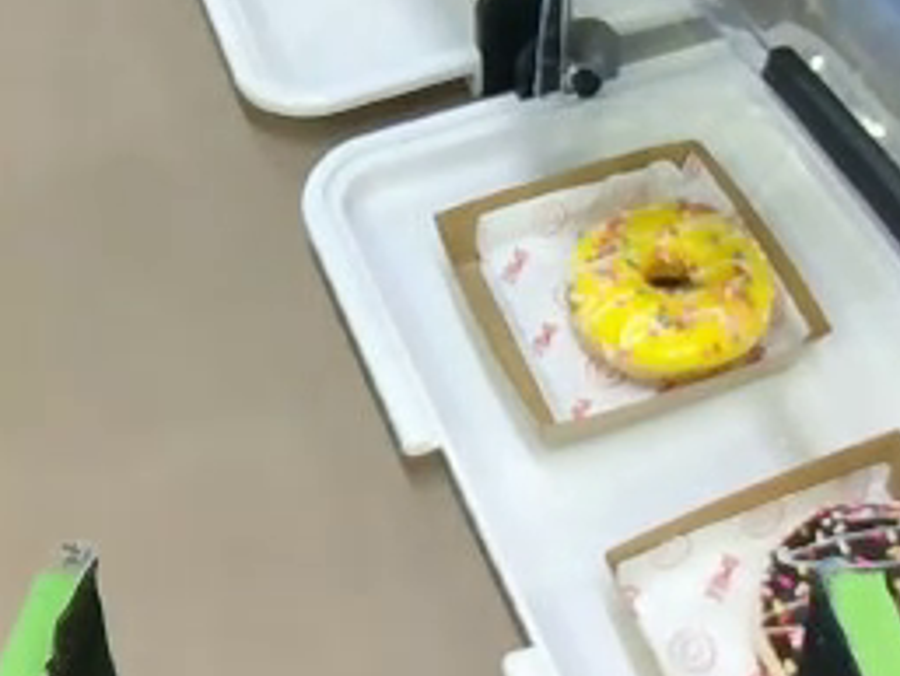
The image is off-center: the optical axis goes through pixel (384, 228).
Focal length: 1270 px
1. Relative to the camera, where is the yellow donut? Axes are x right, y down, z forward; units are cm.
(12.9, 2.4, 55.4)
